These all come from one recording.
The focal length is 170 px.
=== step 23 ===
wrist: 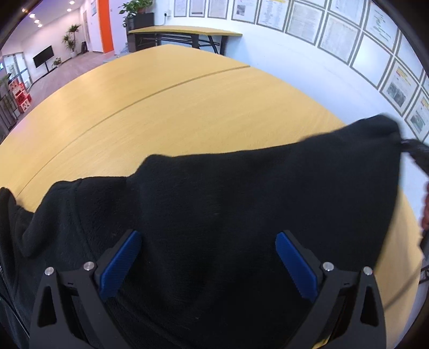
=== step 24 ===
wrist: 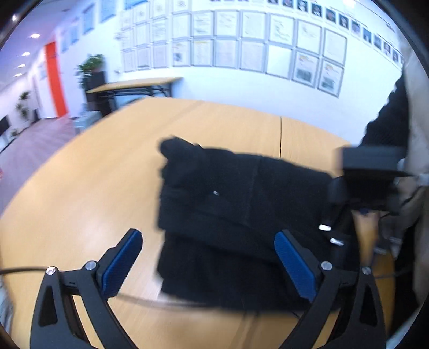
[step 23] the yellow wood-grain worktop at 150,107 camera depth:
8.0 inches
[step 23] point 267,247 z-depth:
4.6 inches
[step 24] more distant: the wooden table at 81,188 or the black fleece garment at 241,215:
the wooden table
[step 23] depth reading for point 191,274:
4.0 inches
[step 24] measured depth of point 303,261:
2.8 inches
